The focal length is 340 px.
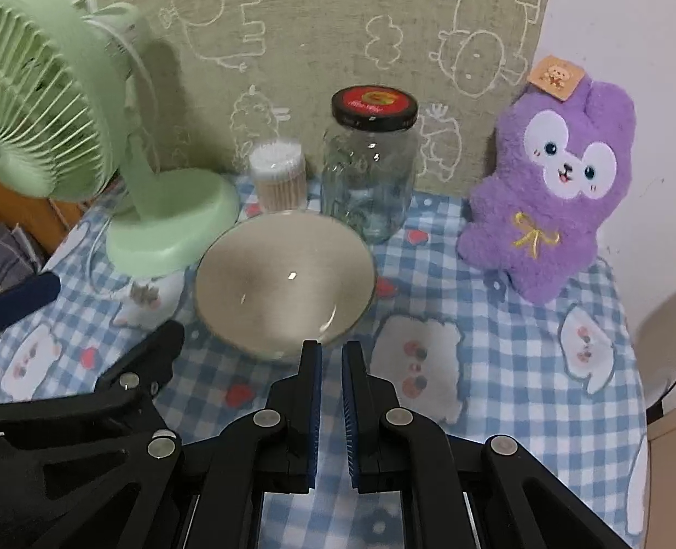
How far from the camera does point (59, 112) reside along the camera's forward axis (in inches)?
5.17

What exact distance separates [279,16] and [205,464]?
0.345m

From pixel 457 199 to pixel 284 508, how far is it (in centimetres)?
35.5

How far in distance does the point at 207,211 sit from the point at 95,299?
158mm

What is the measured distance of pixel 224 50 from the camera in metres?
0.284

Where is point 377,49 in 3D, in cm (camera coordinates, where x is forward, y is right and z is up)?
(26.4, 3.9, 21.0)

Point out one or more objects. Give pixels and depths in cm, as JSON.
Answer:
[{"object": "jar", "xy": [371, 163], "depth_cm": 26.2}, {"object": "bowl", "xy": [284, 284], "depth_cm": 27.0}]

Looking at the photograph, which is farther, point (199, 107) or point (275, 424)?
point (199, 107)

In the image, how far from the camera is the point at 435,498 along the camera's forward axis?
48mm

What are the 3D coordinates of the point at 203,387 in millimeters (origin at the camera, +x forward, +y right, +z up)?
(244, -107, -91)

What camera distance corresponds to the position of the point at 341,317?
0.225 m

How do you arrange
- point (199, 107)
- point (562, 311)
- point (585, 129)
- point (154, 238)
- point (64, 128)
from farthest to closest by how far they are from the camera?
point (199, 107), point (154, 238), point (562, 311), point (585, 129), point (64, 128)

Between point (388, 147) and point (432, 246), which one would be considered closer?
point (388, 147)

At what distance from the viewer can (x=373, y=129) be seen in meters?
0.236

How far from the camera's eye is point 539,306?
286mm

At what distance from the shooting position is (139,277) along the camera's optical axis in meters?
0.309

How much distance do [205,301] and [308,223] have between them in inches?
3.95

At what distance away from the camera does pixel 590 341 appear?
0.257m
